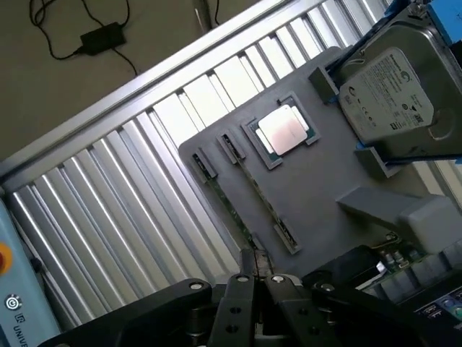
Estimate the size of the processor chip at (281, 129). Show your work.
Physical size ~ 4.8 cm
Opposite edges: (262, 142), (302, 117)
Size in the image = sqrt((302 - 262)**2 + (142 - 117)**2) = 47 px
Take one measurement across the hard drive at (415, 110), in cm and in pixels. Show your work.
Physical size ~ 9.9 cm
Opposite edges: (370, 40), (445, 157)
Size in the image = sqrt((445 - 370)**2 + (157 - 40)**2) = 139 px
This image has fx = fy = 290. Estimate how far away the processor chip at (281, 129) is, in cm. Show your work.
Distance from the camera = focal length * physical size / size in the image = 290 * 4.8 / 47 = 29.6 cm
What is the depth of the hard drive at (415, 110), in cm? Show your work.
Distance from the camera = focal length * physical size / size in the image = 290 * 9.9 / 139 = 20.7 cm
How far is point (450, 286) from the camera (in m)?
0.296
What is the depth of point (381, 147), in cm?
26.8
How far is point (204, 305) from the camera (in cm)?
10.0
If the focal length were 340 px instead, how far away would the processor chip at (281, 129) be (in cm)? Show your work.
Distance from the camera = focal length * physical size / size in the image = 340 * 4.8 / 47 = 34.7 cm
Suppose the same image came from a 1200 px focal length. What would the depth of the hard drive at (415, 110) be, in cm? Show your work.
Distance from the camera = focal length * physical size / size in the image = 1200 * 9.9 / 139 = 85.5 cm
